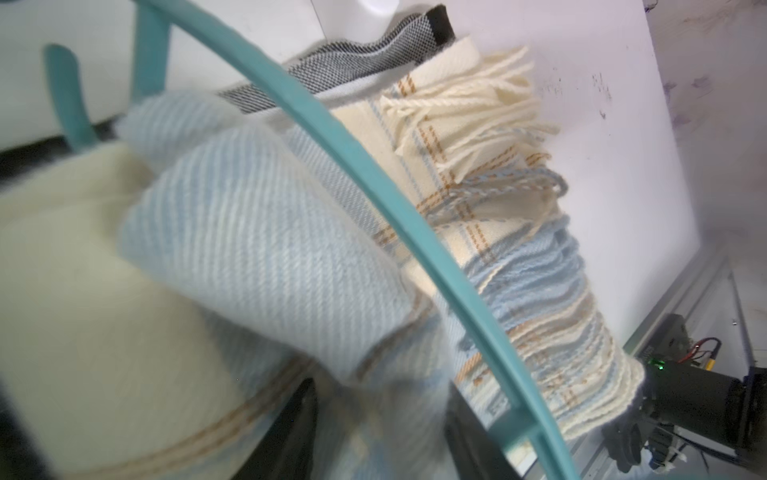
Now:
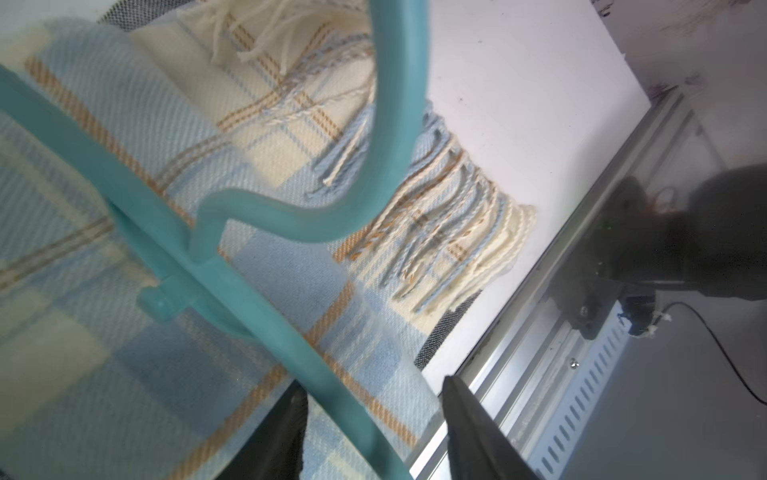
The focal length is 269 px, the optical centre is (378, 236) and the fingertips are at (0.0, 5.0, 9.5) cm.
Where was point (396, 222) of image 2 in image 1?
[519, 353]
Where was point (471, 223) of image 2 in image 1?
[590, 373]
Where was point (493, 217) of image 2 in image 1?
[608, 370]
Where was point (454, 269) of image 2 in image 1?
[560, 412]
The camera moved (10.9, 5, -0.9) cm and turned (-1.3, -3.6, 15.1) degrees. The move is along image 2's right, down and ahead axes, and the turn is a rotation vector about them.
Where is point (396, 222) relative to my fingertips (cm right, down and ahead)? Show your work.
Match in image 1: (519, 353)
Lens distortion: small
Without the rotation = (519, 353) rotated by (1.3, 3.6, -15.1) degrees = (566, 306)
Disparity in x = 566 - 396 = 170 px
Pixels from centre = 566 - 378 = 188 px
Depth = (focal length · move right - pixels from centre · move ahead) / disparity = (269 · 10.9 - 188 · (-0.9)) / 170 = (2932.1 - (-169.2)) / 170 = 3101.3 / 170 = 18.2 cm
Right of the camera = (x - centre x) · depth / focal length = (396 - 378) · 18.2 / 269 = 1.2 cm
Down from the camera = (y - centre y) · depth / focal length = (222 - 236) · 18.2 / 269 = -0.9 cm
From the fingertips = (right, down, depth) - fingertips = (1.2, -0.9, 18.2) - (0.0, 5.0, 9.5) = (1.2, -5.9, 8.7) cm
Between the fingers? no
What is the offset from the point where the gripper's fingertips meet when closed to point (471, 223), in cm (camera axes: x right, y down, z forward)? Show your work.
Match in image 1: (590, 373)
Lens distortion: small
Without the rotation = (590, 373) rotated by (1.3, 3.6, -15.1) degrees = (646, 308)
Disparity in x = 646 - 471 = 175 px
Pixels from centre = 646 - 378 = 268 px
Depth = (focal length · move right - pixels from centre · move ahead) / disparity = (269 · 10.9 - 268 · (-0.9)) / 175 = (2932.1 - (-241.2)) / 175 = 3173.3 / 175 = 18.1 cm
Right of the camera = (x - centre x) · depth / focal length = (471 - 378) · 18.1 / 269 = 6.3 cm
Down from the camera = (y - centre y) · depth / focal length = (223 - 236) · 18.1 / 269 = -0.9 cm
From the fingertips = (right, down, depth) - fingertips = (6.3, -0.9, 18.1) - (0.0, 5.0, 9.5) = (6.3, -5.9, 8.6) cm
Between the fingers? no
